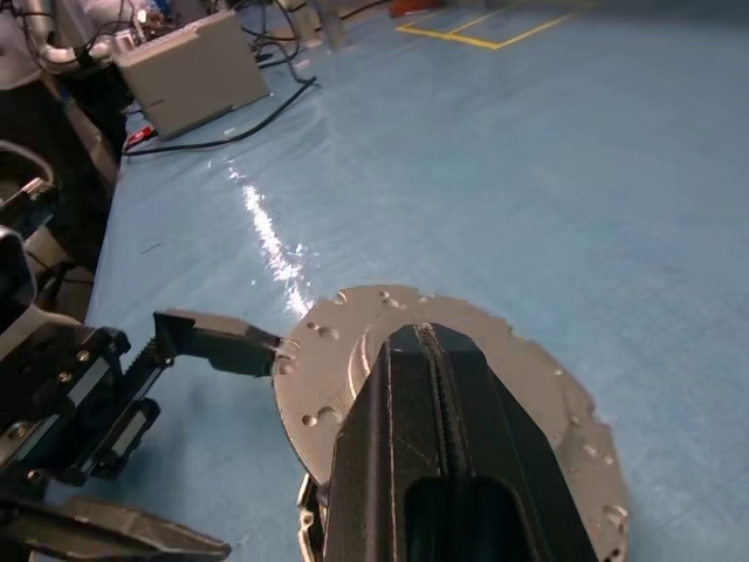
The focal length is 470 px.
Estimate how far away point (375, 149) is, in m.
0.401
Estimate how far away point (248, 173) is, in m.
0.442
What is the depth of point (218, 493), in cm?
19.6
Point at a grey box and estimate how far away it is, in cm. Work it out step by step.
Location: (178, 63)
Edges: (137, 99), (250, 49)
Span in the image = sqrt((250 - 137)**2 + (99 - 49)**2) = 124 px
Real span ~ 15.1 cm
Depth = focal length * real span / span in the image = 470 * 15.1 / 124 = 57.2 cm
